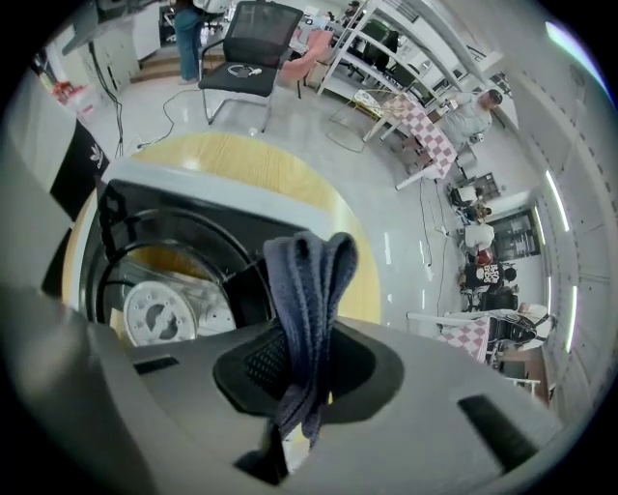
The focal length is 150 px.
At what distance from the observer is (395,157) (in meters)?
1.782

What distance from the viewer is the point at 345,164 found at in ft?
4.357

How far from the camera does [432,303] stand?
1.510m

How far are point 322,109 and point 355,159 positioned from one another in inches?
31.67

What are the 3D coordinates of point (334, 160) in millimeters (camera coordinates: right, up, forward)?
(237, 814, 1285)

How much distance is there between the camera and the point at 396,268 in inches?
52.15

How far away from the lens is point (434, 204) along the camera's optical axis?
79.06 inches

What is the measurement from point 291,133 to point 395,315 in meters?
2.003

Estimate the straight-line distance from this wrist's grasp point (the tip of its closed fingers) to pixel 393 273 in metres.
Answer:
1.469

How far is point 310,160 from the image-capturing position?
117.8cm

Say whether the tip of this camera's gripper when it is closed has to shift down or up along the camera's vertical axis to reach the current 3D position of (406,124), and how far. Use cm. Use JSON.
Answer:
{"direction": "up", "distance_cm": 126.3}

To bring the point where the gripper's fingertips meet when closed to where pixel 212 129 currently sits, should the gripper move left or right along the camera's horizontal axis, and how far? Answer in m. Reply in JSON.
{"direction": "left", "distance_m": 0.802}

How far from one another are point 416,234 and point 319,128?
1.694m

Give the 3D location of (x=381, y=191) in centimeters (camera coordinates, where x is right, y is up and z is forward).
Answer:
(79.3, 57.6, 146.2)

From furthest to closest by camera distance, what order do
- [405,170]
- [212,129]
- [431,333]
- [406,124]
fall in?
[405,170]
[431,333]
[406,124]
[212,129]

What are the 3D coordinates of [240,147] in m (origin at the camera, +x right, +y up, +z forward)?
(-0.119, 0.166, 0.209)

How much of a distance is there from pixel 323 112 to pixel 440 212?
8.266 feet

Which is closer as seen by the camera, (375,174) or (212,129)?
(212,129)

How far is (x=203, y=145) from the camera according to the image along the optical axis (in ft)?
0.605

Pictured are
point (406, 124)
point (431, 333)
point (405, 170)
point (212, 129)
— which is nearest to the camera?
point (212, 129)

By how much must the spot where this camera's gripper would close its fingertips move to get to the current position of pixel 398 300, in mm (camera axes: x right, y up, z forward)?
(885, -508, 1159)

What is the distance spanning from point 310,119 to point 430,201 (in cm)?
219.9

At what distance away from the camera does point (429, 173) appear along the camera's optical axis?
45.64 inches

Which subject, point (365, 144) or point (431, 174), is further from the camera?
point (365, 144)

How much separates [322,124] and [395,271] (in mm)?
1750

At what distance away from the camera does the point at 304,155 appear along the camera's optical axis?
1.166 m

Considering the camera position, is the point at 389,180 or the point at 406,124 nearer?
the point at 406,124
